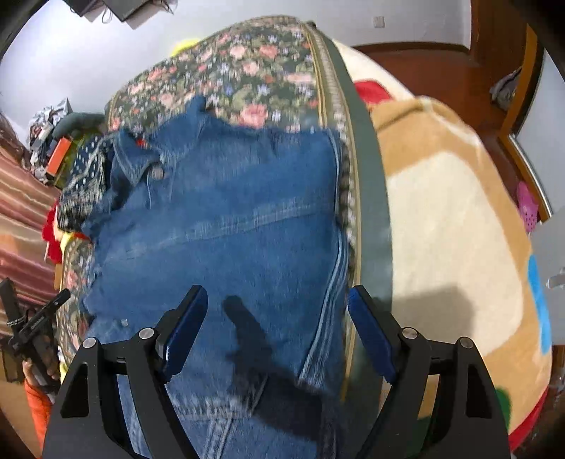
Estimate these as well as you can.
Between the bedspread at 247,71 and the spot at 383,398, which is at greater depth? the bedspread at 247,71
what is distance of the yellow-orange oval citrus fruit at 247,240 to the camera not in this picture
